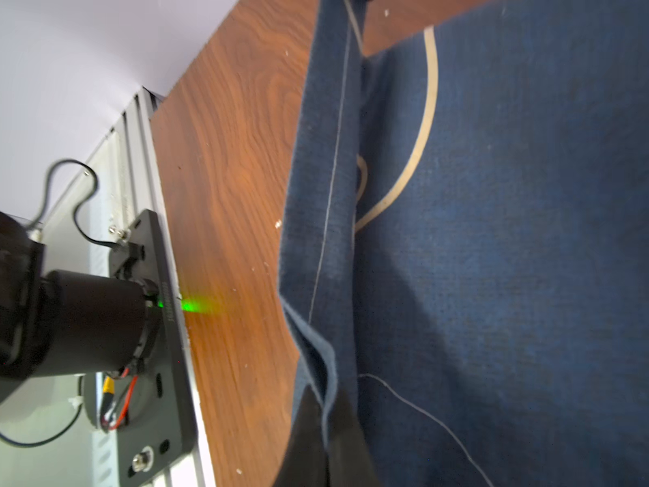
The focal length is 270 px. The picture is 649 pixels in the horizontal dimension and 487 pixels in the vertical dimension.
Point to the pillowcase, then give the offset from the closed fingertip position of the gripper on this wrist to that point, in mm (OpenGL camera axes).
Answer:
(522, 252), offset (79, 47, -12)

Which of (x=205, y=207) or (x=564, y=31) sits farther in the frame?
(x=205, y=207)

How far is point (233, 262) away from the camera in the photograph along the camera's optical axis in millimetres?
188

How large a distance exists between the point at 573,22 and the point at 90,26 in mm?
434

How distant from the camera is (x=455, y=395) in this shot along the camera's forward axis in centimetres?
10.8

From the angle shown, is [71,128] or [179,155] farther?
[71,128]

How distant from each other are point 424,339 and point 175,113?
0.318 meters

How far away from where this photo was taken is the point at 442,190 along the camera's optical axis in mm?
124

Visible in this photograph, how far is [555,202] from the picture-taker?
0.106 metres

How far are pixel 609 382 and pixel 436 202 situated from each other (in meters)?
0.076

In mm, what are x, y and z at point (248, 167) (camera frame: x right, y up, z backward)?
(-59, 55, -206)

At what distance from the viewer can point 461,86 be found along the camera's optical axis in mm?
131

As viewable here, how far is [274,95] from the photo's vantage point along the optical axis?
21.3 centimetres

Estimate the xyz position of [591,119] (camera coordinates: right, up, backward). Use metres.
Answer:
(0.097, 0.042, -0.107)

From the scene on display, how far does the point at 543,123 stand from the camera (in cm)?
11.4

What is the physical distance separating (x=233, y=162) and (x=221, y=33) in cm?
16.5

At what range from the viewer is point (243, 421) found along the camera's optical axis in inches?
6.05

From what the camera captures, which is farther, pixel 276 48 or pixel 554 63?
pixel 276 48
